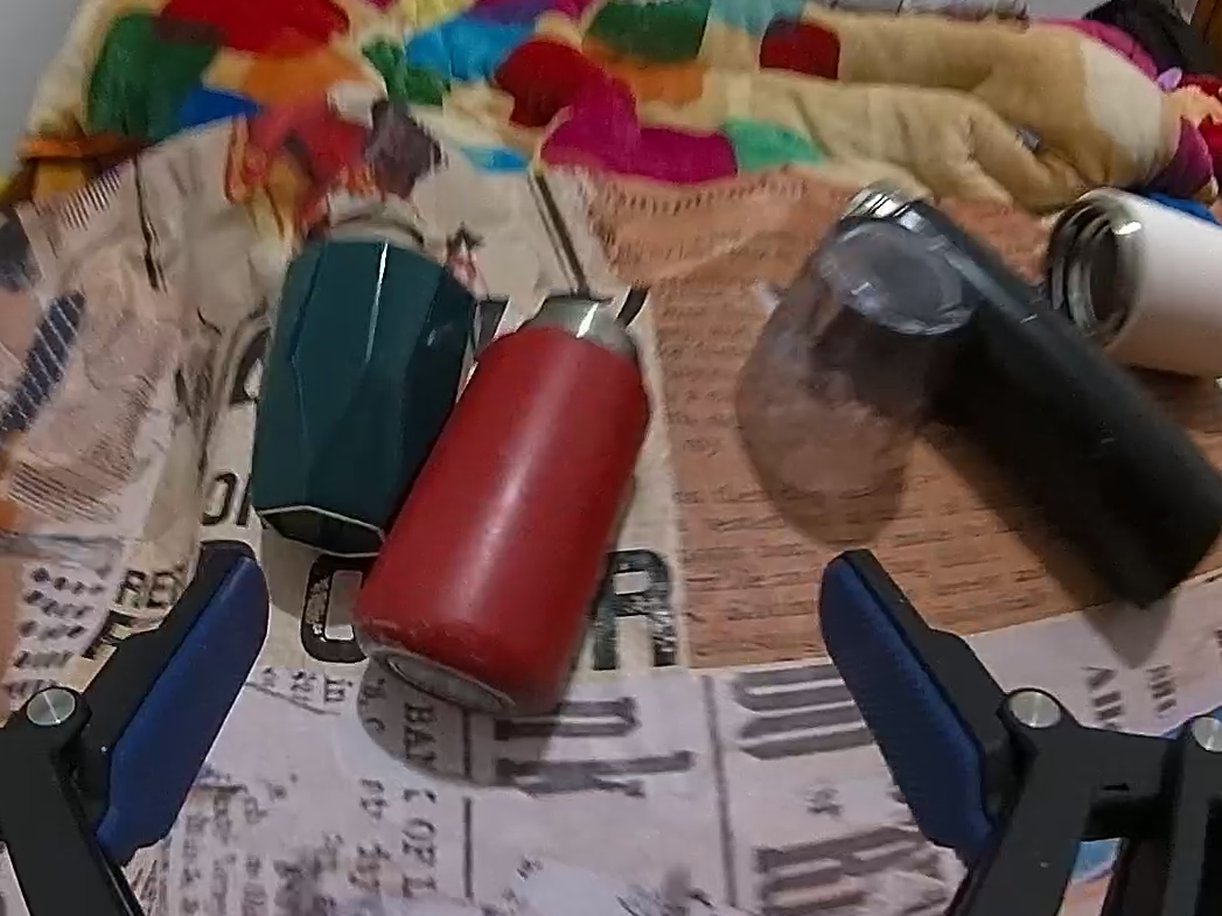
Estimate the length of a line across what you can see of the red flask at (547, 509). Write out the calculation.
Real size ≈ 5.9 cm
Edges: (425, 462), (617, 536)
Size in the image = √((617 − 425)² + (536 − 462)²) = 206 px
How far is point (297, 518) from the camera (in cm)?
19.9
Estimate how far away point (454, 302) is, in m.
0.233
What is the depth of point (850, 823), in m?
0.170
